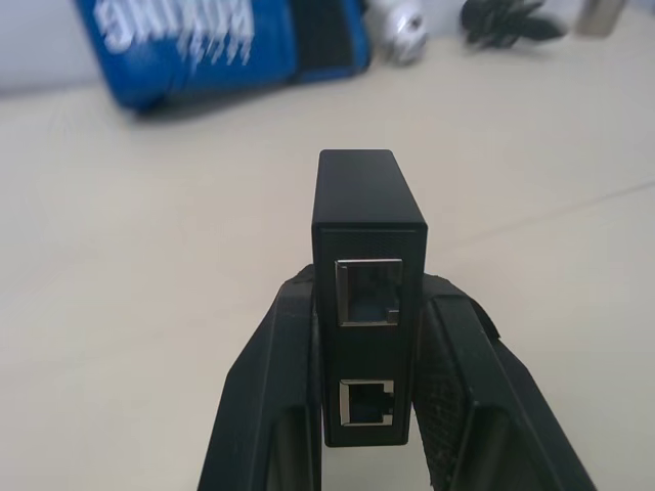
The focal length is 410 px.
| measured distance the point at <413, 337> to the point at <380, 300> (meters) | 0.010 |
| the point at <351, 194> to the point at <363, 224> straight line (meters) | 0.014 |
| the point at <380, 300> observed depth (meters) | 0.072 |
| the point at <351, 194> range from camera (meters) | 0.080 |
